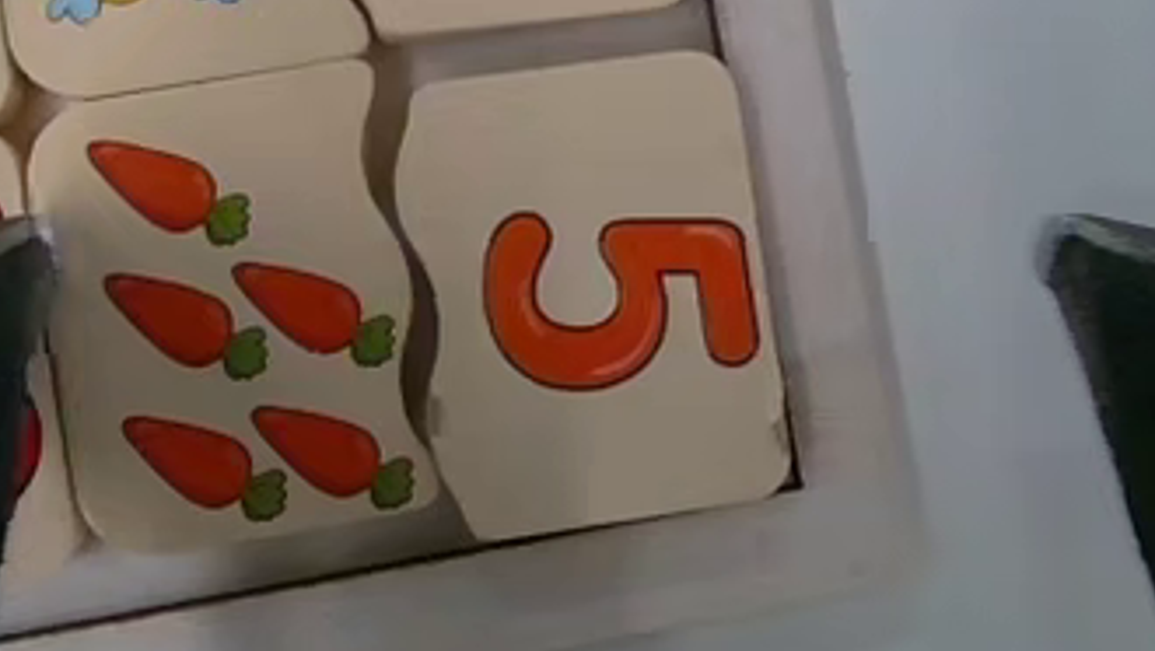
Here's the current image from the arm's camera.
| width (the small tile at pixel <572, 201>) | 0.027 m |
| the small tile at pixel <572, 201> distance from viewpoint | 0.112 m |
